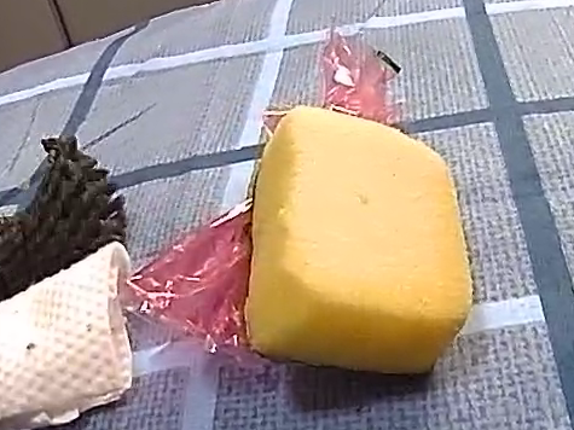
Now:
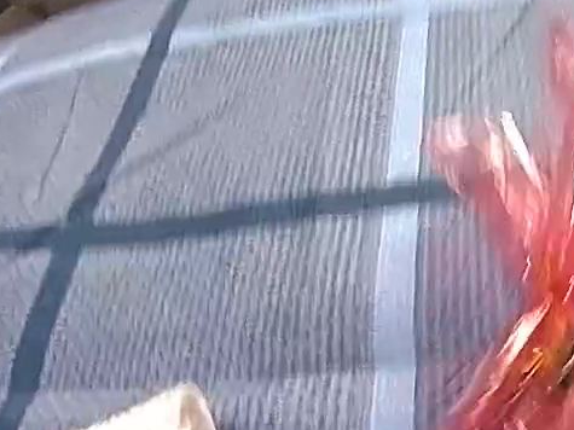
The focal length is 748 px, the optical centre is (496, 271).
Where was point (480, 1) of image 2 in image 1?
[319, 37]
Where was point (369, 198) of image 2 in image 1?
[227, 156]
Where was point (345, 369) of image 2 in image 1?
hidden
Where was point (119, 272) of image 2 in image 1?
hidden
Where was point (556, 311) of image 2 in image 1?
hidden
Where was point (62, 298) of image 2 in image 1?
hidden
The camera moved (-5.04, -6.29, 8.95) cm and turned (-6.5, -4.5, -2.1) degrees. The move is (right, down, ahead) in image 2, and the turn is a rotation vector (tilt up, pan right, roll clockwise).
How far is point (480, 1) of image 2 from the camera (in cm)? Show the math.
Match in image 1: (319, 37)
Lens distortion: too large to triangulate
Estimated depth ~ 25.6 cm
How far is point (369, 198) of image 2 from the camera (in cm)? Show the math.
Match in image 1: (227, 156)
Lens distortion: too large to triangulate
Estimated depth ~ 19.6 cm
